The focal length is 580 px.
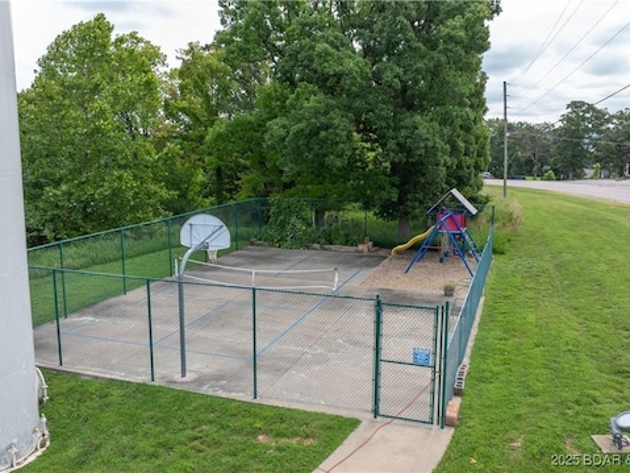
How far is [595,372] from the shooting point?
1126cm

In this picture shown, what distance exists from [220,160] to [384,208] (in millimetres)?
9348

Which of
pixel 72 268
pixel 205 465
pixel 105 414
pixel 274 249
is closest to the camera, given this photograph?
pixel 205 465

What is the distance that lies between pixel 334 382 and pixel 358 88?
45.2 feet

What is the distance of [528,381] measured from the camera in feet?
35.3

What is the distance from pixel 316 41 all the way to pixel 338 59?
154 cm

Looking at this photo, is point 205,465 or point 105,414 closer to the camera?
point 205,465

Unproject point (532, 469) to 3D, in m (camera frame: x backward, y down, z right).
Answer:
(-7.97, 3.13, 2.91)

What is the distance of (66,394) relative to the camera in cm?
1038

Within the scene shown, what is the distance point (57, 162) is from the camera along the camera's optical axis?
78.9 feet

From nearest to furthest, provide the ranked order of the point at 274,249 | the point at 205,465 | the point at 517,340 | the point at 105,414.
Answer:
the point at 205,465 < the point at 105,414 < the point at 517,340 < the point at 274,249

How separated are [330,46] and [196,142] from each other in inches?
445

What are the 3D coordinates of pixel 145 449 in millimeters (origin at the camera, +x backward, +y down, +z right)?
(-8478, 3144, -2504)

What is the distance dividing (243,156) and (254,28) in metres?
6.05

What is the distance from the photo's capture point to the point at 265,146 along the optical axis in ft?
82.9

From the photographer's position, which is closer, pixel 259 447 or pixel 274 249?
pixel 259 447

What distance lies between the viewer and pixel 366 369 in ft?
38.1

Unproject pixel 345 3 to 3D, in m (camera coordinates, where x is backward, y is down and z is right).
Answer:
(-24.29, -9.68, 1.25)

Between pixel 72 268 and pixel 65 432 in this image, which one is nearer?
pixel 65 432

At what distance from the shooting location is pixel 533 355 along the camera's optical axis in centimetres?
1214

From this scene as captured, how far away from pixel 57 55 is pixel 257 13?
8754 mm

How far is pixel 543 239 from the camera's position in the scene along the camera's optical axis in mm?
26059

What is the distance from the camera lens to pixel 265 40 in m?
25.6
